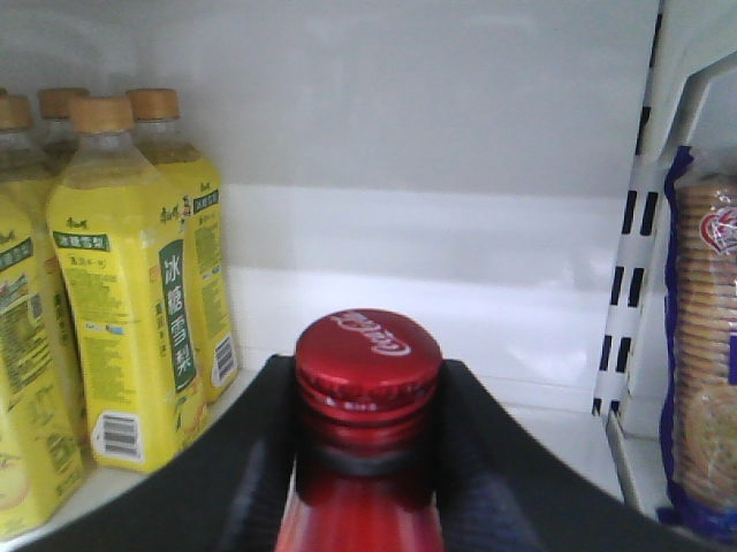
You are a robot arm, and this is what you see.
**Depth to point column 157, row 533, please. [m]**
0.060 m

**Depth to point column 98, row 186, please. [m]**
0.291 m

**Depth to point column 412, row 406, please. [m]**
0.093 m

